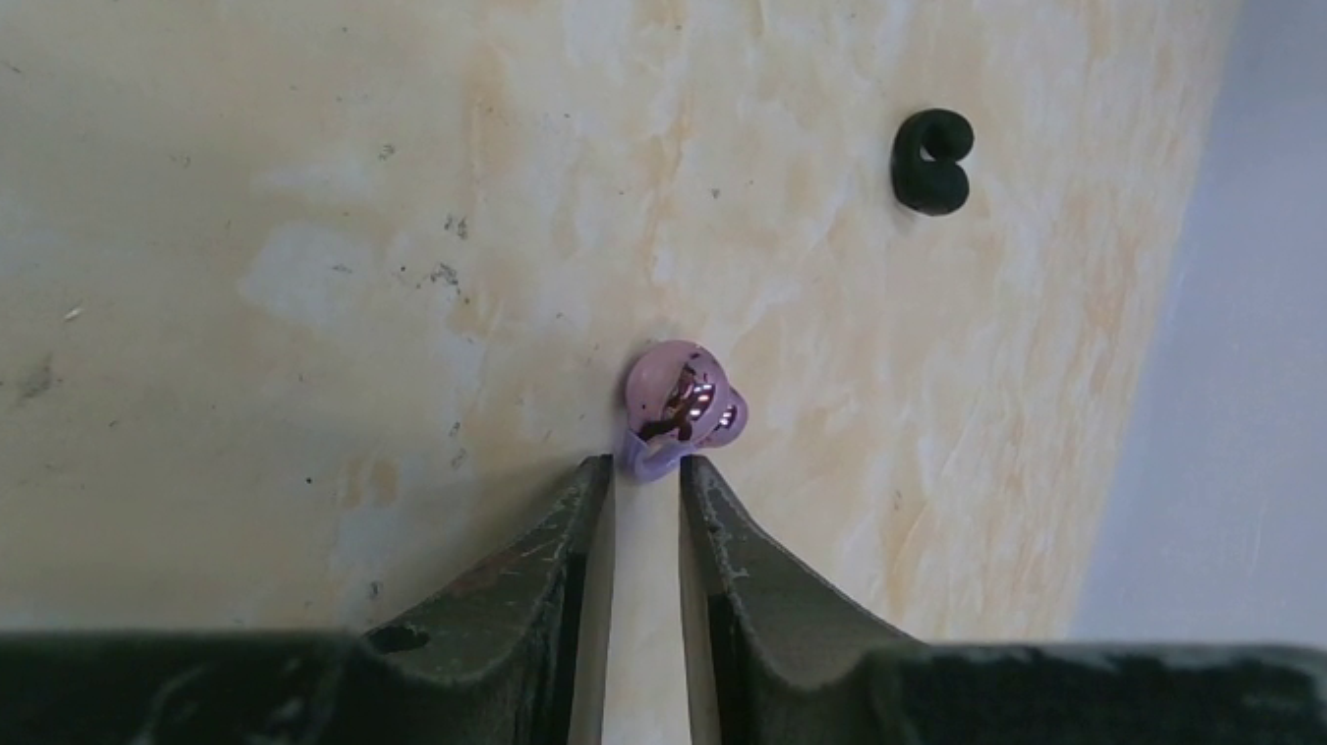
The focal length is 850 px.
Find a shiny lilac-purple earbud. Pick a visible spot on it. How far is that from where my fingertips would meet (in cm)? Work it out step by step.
Where the fingertips would meet: pixel (644, 481), depth ≈ 14.9 cm
Shiny lilac-purple earbud: pixel (687, 407), depth ≈ 14.9 cm
Forward = object depth - fingertip depth = 14.9 - 14.9 = 0.0 cm
Right of the fingertips ≈ 0.7 cm
Down from the fingertips ≈ -1.3 cm
Total distance = √(forward² + right² + down²) = √(0.0² + 0.7² + (-1.3)²) = 1.5 cm
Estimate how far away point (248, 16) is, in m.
0.095
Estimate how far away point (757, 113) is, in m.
0.168
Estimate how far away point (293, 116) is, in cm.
10.1
